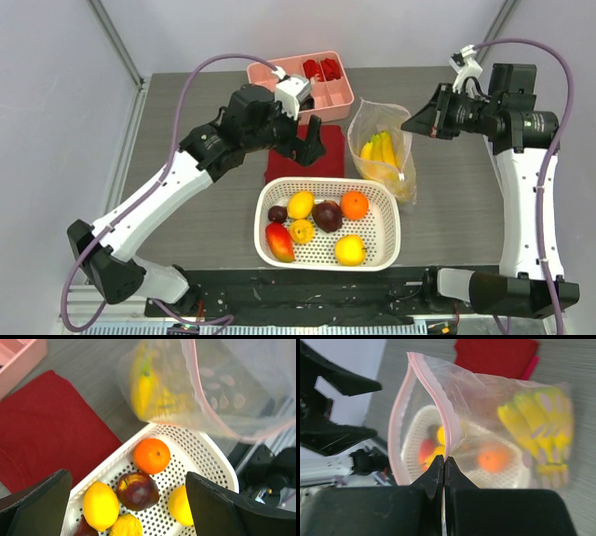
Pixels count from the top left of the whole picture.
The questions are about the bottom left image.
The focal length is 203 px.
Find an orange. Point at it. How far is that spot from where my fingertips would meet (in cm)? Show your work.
Where the fingertips would meet: at (127, 474), depth ≈ 14.9 cm
Orange: at (152, 455), depth ≈ 38.9 cm
Forward = object depth − fingertip depth = 38.9 − 14.9 = 24.0 cm
Right of the fingertips ≈ 4.2 cm
Down from the fingertips ≈ -0.7 cm
Distance = √(forward² + right² + down²) = √(24.0² + 4.2² + (-0.7)²) = 24.4 cm
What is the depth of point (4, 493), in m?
0.376
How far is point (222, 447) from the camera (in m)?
0.522
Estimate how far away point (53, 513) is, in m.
0.114
